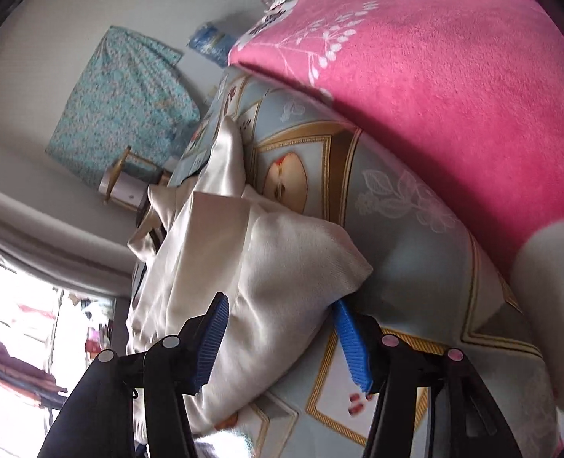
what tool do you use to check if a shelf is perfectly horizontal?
a spirit level
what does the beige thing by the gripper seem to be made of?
soft fabric
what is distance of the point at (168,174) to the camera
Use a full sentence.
From where the picture was taken, the point at (168,174) is about 52 inches away.
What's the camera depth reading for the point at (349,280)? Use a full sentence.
Relative to the camera, the point at (349,280) sits at a depth of 4 inches.
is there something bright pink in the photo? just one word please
yes
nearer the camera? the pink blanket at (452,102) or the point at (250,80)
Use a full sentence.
For the pink blanket at (452,102) versus the point at (250,80), closer to the camera is the pink blanket at (452,102).
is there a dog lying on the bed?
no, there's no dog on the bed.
